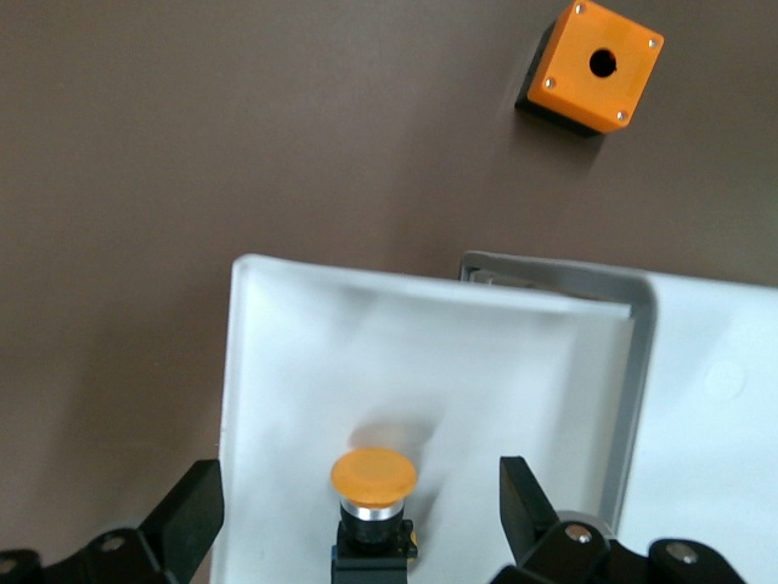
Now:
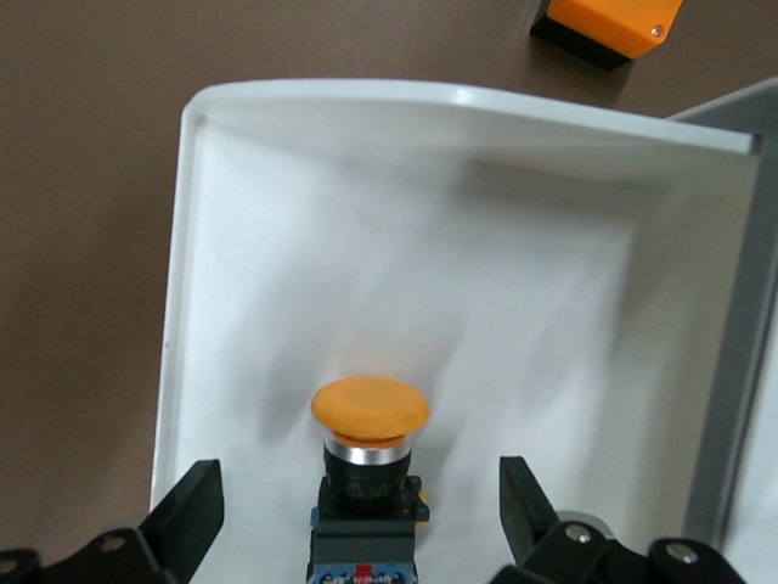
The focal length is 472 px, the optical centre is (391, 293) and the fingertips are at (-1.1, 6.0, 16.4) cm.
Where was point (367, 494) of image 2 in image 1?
[372, 540]
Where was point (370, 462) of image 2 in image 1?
[373, 518]
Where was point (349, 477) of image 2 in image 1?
[358, 528]
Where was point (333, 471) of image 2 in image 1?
[347, 522]
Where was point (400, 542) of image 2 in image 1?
[396, 573]
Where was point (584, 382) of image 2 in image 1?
[537, 445]
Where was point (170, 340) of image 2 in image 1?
[227, 426]
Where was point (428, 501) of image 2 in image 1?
[417, 540]
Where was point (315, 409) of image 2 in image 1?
[333, 479]
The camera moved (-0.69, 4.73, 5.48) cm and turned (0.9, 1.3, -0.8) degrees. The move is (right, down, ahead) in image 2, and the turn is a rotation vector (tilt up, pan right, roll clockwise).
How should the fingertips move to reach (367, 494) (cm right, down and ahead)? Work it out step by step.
Match in image 1: (372, 540)
Lens distortion: small
Without the rotation = (372, 540) rotated by (-0.9, -1.3, 0.8) degrees = (358, 549)
Parallax in y = 549 − 494 = 55 px
Pixels from centre = 549 − 293 = 256 px
Depth = (focal length × move down − pixels from centre × move ahead) / parallax = (472 × 4.73 − 256 × 5.48) / 55 = (2232.56 − 1402.88) / 55 = 829.68 / 55 = 15.1 cm
Right of the camera = (x − centre x) × depth / focal length = (367 − 391) × 15.1 / 472 = -0.8 cm
Down from the camera = (y − centre y) × depth / focal length = (494 − 293) × 15.1 / 472 = 6.4 cm
Offset = (right, down, depth) − fingertips = (-0.8, 6.4, 15.1) − (-1.1, 6.0, 16.4) = (0.3, 0.4, -1.3) cm
Would the fingertips close on that exact spot? yes
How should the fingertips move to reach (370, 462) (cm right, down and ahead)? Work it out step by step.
Match in image 1: (373, 518)
Lens distortion: small
Without the rotation = (373, 518) rotated by (-0.9, -1.3, 0.8) degrees = (359, 527)
Parallax in y = 527 − 462 = 65 px
Pixels from centre = 527 − 293 = 234 px
Depth = (focal length × move down − pixels from centre × move ahead) / parallax = (472 × 4.73 − 234 × 5.48) / 65 = (2232.56 − 1282.32) / 65 = 950.24 / 65 = 14.6 cm
Right of the camera = (x − centre x) × depth / focal length = (370 − 391) × 14.6 / 472 = -0.6 cm
Down from the camera = (y − centre y) × depth / focal length = (462 − 293) × 14.6 / 472 = 5.2 cm
Offset = (right, down, depth) − fingertips = (-0.6, 5.2, 14.6) − (-1.1, 6.0, 16.4) = (0.5, -0.8, -1.8) cm
Would the fingertips close on that exact spot? yes
